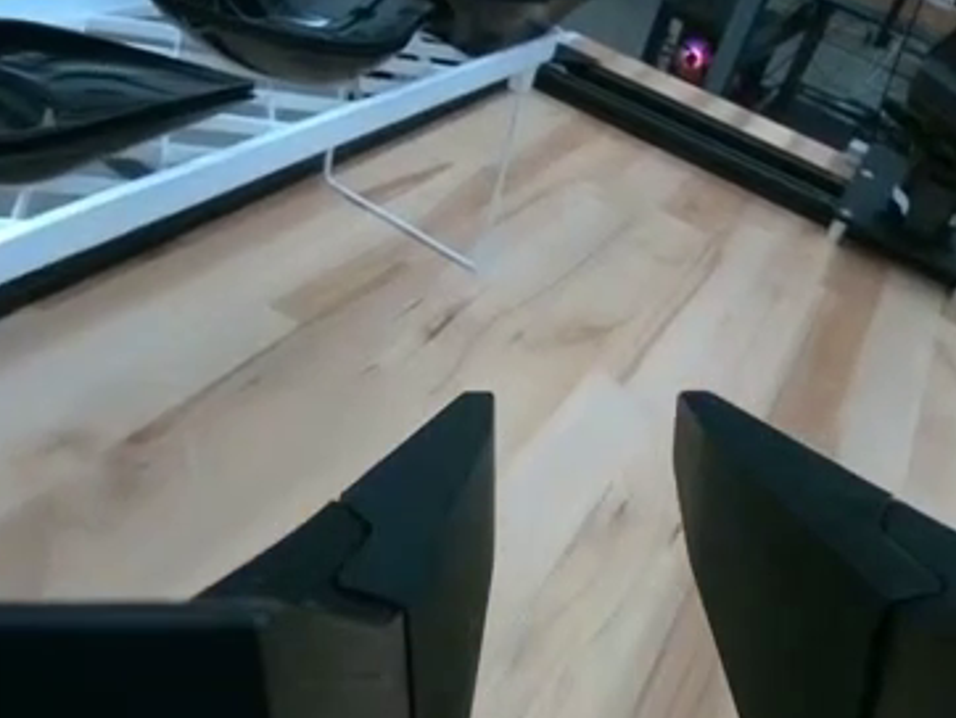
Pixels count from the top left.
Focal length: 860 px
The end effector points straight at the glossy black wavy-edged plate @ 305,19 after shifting 94 mm to the left and 40 mm up.
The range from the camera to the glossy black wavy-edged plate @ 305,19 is 341 mm.
